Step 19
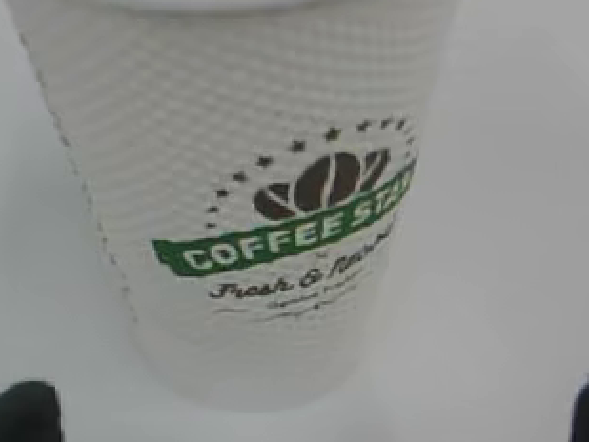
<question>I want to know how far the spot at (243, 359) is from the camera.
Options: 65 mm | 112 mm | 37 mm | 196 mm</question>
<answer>196 mm</answer>
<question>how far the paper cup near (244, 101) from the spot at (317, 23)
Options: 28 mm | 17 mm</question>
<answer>17 mm</answer>
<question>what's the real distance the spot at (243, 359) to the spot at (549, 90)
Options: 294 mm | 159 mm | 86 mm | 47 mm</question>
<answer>159 mm</answer>
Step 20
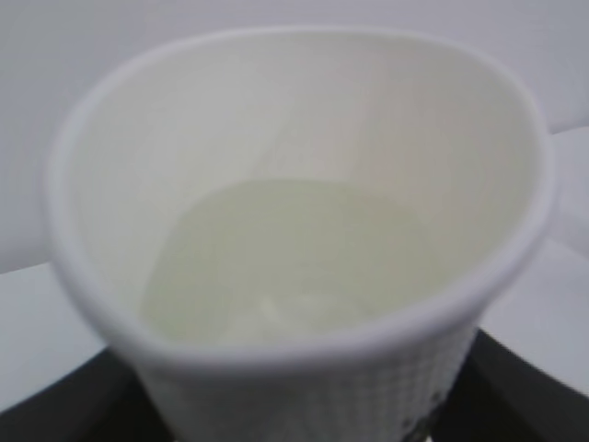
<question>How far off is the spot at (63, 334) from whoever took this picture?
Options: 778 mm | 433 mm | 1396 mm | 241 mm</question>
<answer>241 mm</answer>
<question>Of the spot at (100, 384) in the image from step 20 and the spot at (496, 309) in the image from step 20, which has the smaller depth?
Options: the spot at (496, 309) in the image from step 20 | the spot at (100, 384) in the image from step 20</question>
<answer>the spot at (100, 384) in the image from step 20</answer>
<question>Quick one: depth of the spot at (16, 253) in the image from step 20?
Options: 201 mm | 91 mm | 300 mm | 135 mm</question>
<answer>300 mm</answer>
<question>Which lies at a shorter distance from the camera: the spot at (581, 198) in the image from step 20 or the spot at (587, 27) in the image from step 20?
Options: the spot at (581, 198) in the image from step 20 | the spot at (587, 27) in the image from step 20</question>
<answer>the spot at (581, 198) in the image from step 20</answer>
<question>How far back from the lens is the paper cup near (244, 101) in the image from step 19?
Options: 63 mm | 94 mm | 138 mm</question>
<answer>138 mm</answer>
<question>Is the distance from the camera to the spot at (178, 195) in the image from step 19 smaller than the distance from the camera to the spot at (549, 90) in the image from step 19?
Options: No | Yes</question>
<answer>Yes</answer>
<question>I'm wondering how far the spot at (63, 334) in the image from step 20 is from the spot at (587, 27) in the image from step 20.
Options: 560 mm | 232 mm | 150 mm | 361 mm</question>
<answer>560 mm</answer>
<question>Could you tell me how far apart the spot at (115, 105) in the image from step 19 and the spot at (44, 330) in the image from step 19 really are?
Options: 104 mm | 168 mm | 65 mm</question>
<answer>104 mm</answer>
